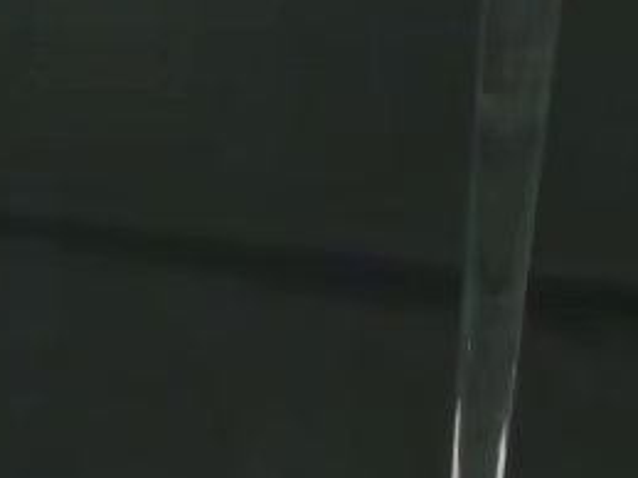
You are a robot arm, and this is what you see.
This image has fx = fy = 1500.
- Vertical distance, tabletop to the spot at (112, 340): 0 inches
